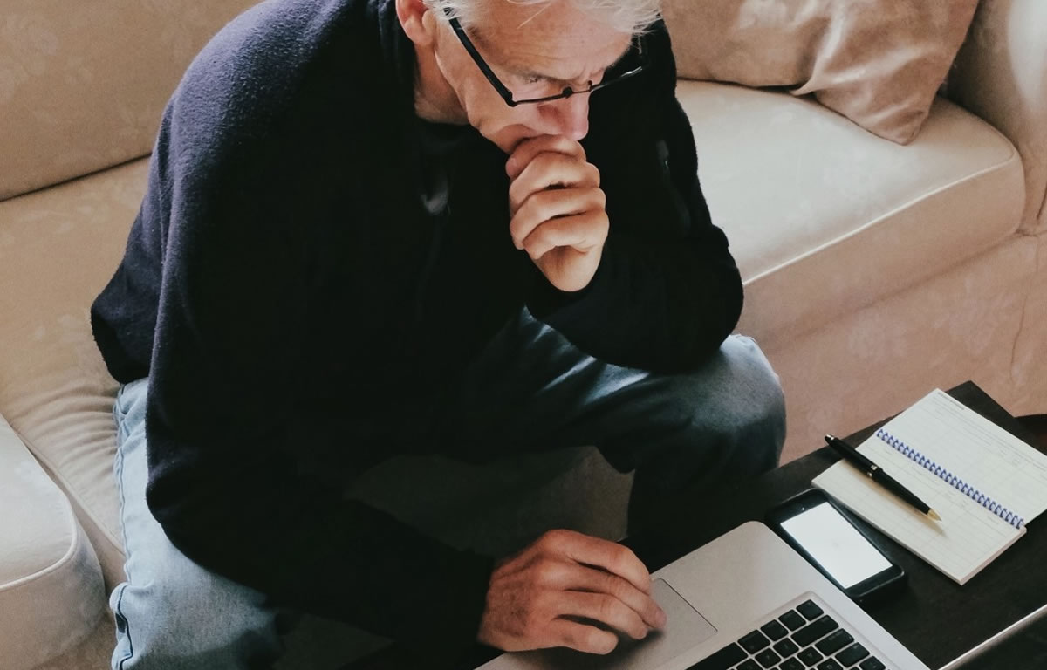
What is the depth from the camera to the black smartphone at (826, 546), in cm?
94.1
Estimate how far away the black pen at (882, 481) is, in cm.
99.4
